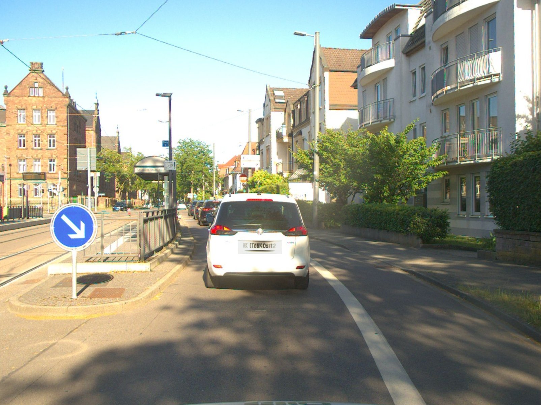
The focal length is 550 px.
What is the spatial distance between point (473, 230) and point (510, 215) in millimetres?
9672

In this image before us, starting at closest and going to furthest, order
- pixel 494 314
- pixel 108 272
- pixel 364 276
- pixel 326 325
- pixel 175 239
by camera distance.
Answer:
pixel 326 325 → pixel 494 314 → pixel 108 272 → pixel 364 276 → pixel 175 239

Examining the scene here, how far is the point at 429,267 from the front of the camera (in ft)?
41.4

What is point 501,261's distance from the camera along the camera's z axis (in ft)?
41.1

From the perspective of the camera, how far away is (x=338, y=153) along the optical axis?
28.3 m

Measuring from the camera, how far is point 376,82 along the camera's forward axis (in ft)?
105

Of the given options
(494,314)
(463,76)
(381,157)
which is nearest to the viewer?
(494,314)

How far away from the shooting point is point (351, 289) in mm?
9769

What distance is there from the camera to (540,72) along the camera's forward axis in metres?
18.9

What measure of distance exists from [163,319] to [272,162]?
5372 centimetres

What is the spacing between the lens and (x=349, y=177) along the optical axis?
1109 inches

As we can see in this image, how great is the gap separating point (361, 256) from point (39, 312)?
1012 centimetres

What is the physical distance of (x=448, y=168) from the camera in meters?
23.8

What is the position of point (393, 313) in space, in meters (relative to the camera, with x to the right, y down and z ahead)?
(1.72, 1.49, 7.69)

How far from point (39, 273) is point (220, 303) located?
537 cm

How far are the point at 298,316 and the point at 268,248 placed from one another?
1.62m

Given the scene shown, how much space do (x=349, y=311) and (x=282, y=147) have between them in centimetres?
5323

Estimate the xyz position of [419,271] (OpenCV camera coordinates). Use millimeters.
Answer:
(3160, 1397, 11690)

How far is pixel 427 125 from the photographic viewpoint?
25.6 metres

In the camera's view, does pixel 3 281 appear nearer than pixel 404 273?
Yes

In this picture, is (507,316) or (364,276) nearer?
(507,316)

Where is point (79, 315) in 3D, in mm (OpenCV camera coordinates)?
(-2589, 1460, 7352)

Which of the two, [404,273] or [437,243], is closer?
[404,273]
